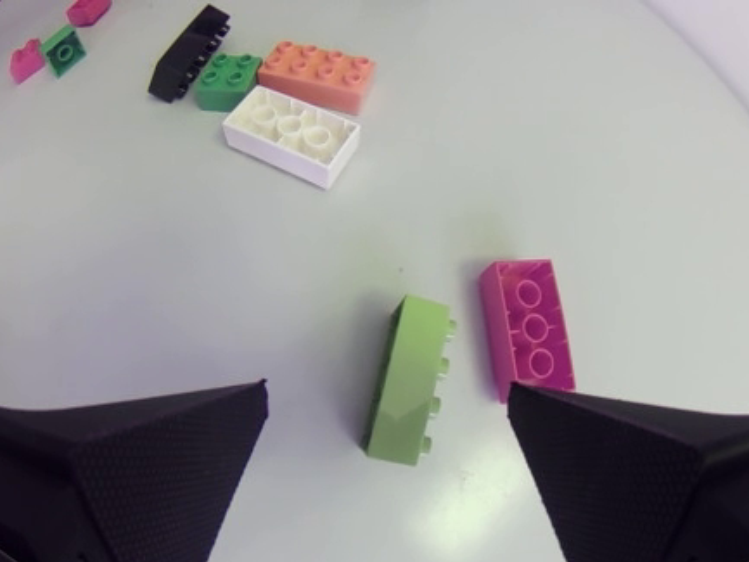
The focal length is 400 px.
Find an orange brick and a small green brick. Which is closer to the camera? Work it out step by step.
Orange brick: at (310, 71), depth: about 19.2 cm
Small green brick: at (405, 403), depth: about 13.8 cm
Comparison: 13.8 < 19.2
Closer to the camera: small green brick
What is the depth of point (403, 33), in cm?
24.1
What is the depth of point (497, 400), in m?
0.17
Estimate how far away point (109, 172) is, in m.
0.17
